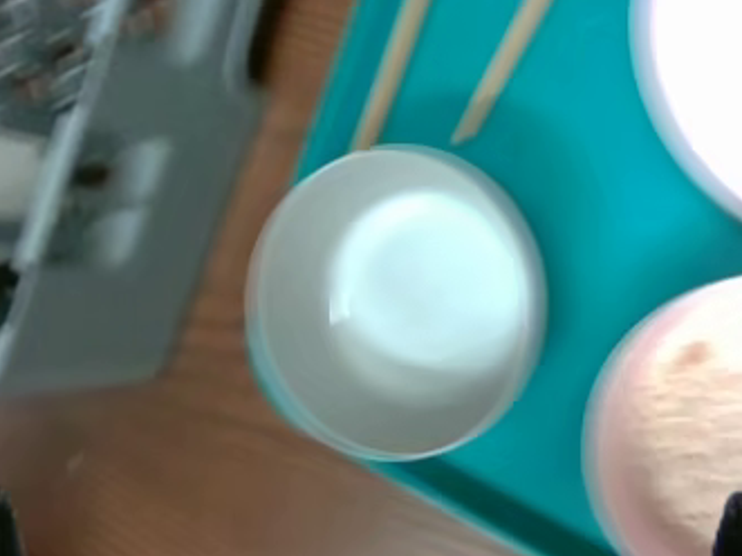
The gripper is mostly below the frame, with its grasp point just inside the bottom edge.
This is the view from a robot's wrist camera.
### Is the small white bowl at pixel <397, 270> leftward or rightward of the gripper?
right

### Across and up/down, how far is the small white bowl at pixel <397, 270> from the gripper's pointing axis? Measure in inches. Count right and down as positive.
0.5, 2.6

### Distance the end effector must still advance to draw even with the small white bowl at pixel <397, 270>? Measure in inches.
8.7

